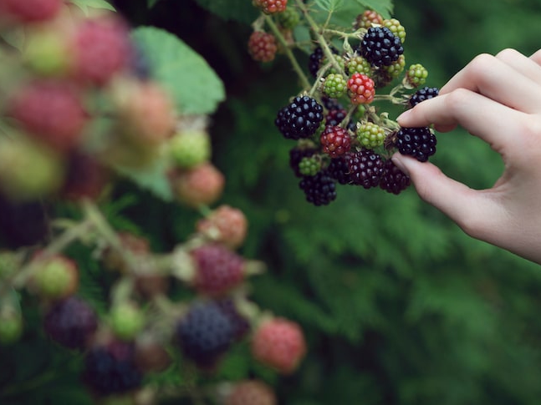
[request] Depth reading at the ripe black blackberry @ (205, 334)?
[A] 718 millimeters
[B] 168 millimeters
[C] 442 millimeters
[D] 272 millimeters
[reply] D
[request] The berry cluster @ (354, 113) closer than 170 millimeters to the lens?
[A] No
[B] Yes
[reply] A
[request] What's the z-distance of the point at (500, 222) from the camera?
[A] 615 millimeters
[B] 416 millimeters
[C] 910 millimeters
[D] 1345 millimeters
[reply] B
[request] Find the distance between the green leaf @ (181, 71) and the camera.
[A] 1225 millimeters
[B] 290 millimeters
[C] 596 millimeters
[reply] B
